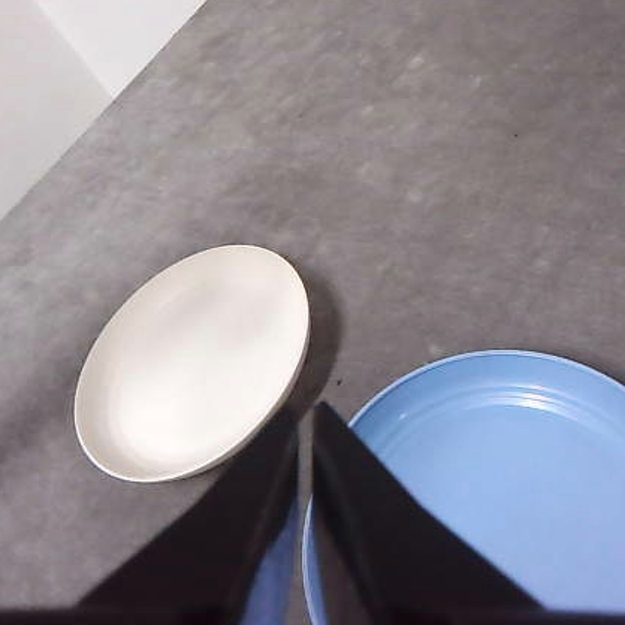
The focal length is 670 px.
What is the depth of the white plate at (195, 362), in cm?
47.2
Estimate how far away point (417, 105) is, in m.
0.60
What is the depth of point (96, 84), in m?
1.52
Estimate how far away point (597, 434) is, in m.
0.35
